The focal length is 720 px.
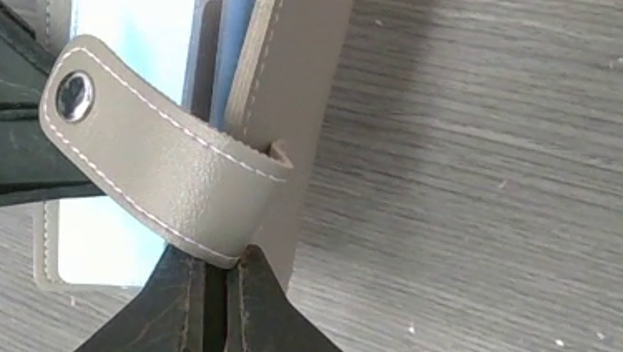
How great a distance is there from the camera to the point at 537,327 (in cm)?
23.0

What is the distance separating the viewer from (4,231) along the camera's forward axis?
0.295 m

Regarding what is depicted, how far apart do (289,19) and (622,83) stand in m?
0.133

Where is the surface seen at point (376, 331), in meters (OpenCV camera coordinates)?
(0.021, 0.052, 0.246)

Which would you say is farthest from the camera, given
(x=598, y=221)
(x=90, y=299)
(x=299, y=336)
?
(x=90, y=299)

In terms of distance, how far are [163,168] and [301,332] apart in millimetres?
40

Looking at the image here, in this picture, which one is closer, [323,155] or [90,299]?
[323,155]

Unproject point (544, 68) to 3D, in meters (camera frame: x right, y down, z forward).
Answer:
(0.070, -0.033, 0.228)

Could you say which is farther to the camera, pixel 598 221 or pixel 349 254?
pixel 349 254

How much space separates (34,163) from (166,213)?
0.077m

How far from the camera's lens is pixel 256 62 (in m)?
0.124

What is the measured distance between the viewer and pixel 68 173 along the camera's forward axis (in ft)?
0.598

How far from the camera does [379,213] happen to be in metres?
0.245

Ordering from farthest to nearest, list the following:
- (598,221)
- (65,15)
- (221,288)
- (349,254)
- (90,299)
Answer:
(90,299), (349,254), (598,221), (65,15), (221,288)

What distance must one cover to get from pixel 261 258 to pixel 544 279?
12.8 cm

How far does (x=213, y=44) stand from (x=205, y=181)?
1.19 inches

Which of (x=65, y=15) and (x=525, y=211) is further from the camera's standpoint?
(x=525, y=211)

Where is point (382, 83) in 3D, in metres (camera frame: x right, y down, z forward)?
(0.023, -0.031, 0.243)

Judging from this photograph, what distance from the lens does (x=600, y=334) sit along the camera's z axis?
0.225 m

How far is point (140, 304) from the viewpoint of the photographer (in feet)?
0.339

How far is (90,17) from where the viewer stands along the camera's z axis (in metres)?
0.163

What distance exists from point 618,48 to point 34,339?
0.243 metres

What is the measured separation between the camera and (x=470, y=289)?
0.775 ft
